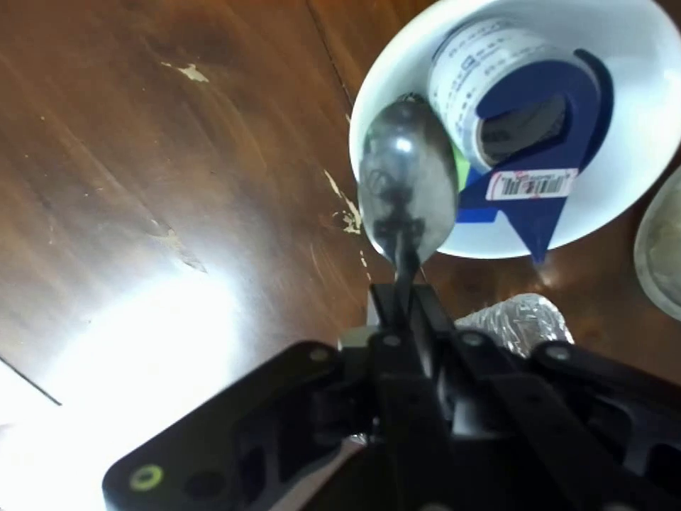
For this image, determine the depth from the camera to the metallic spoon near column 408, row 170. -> The camera is 15.8 cm from the metallic spoon near column 408, row 170.
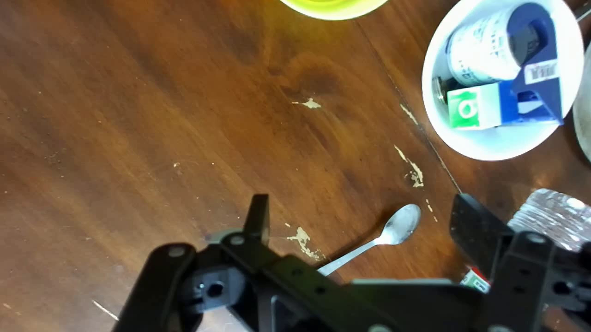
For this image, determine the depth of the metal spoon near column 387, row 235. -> The camera is 32.4 cm from the metal spoon near column 387, row 235.
